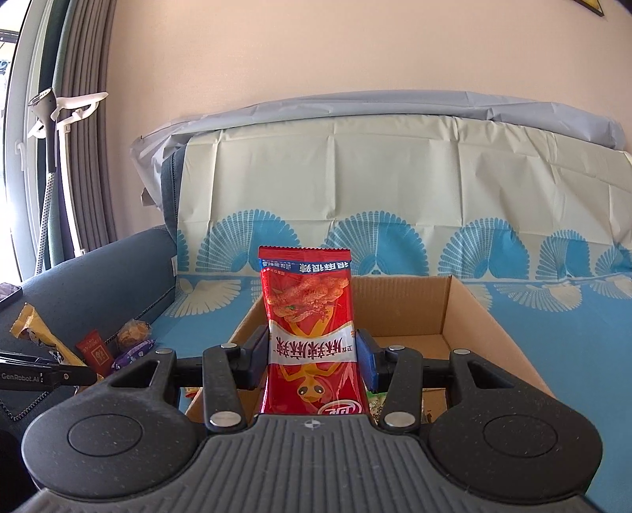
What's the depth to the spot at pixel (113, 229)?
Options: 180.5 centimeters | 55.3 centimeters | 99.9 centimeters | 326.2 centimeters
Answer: 99.9 centimeters
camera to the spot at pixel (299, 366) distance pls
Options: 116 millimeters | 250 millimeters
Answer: 116 millimeters
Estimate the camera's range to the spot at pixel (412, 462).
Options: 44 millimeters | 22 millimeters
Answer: 44 millimeters
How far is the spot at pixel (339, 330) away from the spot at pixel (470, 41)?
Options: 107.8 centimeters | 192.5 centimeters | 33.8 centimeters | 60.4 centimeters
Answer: 107.8 centimeters
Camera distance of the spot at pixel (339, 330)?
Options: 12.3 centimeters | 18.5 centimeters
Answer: 12.3 centimeters
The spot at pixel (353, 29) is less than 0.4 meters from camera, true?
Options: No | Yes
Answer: No
